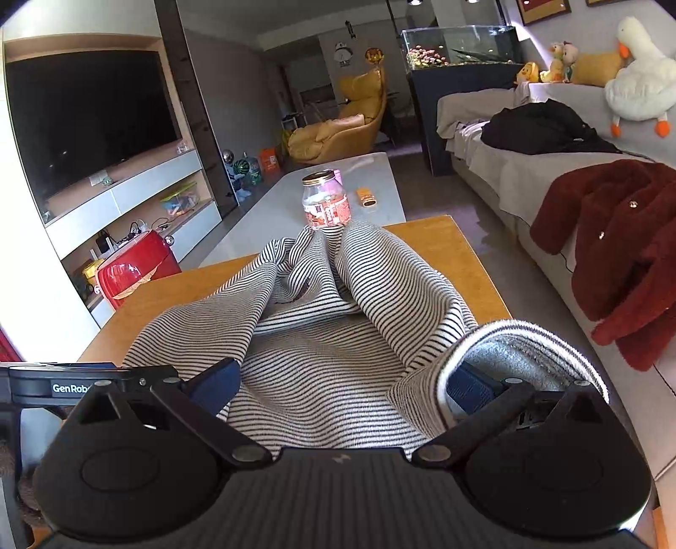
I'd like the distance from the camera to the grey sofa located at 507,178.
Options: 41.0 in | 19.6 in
41.0 in
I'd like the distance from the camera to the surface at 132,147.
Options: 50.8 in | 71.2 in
71.2 in
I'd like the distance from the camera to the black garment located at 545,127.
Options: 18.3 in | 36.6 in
36.6 in
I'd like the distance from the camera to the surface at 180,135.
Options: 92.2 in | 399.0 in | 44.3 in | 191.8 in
92.2 in
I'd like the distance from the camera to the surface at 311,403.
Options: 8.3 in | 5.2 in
8.3 in
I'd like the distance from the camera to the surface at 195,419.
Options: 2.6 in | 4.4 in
2.6 in
